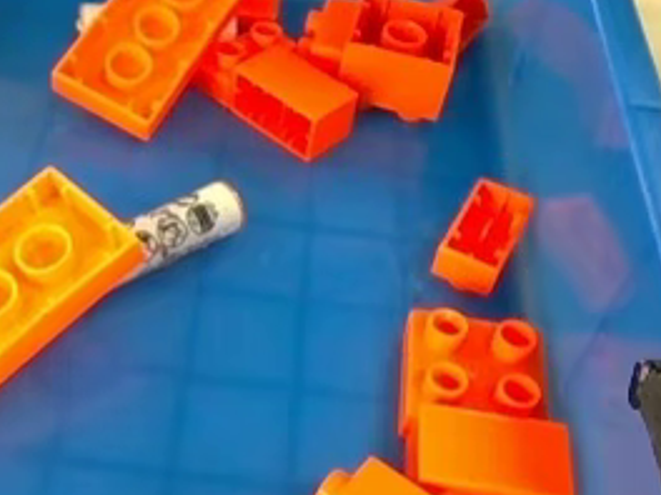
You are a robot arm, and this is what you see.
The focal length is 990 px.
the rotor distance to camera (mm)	not visible
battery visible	true
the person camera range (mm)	can't see any person
